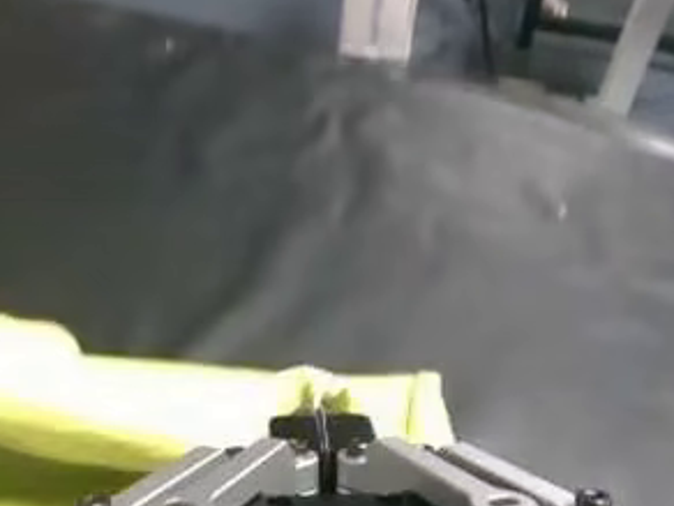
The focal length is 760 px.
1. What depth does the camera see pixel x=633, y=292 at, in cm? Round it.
About 40 centimeters.
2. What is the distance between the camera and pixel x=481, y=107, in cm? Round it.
About 51 centimeters.
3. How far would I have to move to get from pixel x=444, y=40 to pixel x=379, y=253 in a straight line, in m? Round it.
About 1.99 meters.
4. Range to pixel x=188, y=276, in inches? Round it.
About 15 inches.
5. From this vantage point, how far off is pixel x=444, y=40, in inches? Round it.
About 89 inches.
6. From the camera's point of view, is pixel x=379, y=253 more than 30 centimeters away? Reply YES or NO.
YES.
